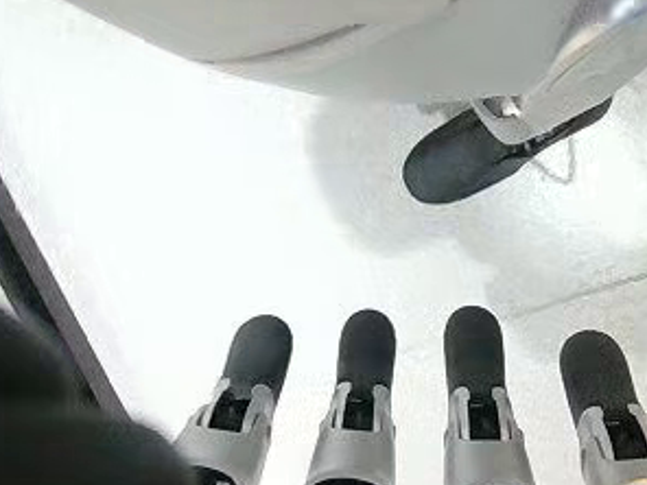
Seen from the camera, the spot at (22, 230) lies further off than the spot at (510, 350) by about 9.9 cm.
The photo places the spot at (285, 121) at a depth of 61.3 cm.
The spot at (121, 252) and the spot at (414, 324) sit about 31.0 cm from each other.
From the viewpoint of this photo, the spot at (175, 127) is 64.7 cm away.
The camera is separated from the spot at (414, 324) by 61.2 cm.
